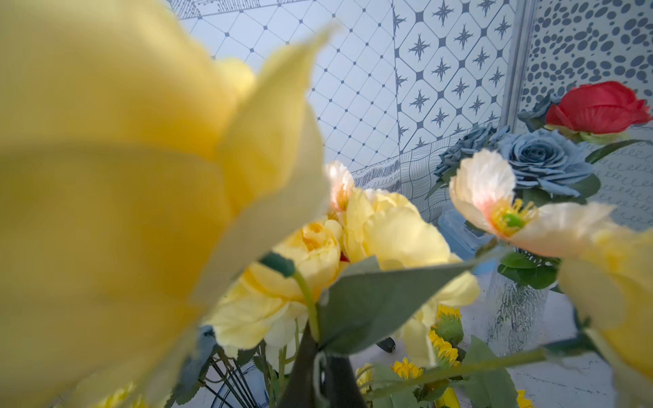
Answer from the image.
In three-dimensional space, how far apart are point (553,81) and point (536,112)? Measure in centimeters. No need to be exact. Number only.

39

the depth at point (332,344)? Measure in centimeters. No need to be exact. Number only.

8

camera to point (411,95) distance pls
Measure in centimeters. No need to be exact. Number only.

57

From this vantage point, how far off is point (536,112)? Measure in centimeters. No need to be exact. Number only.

35

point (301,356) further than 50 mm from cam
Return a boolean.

True

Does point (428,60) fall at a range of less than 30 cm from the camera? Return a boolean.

False

